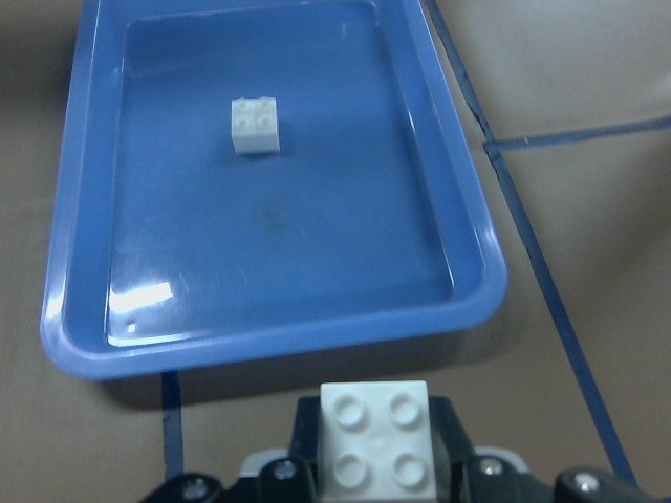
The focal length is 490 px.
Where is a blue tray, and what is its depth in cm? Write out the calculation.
Pixel: (196, 254)
Endpoints: (58, 189), (480, 189)
Size in pixels = 480 − 58 = 422 px
Actual size ≈ 26.4 cm
Depth = focal length × actual size ÷ size in pixels = 490 × 26.4 ÷ 422 = 30.7 cm
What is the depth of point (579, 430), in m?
0.272
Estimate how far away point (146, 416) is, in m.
0.272
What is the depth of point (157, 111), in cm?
37.2
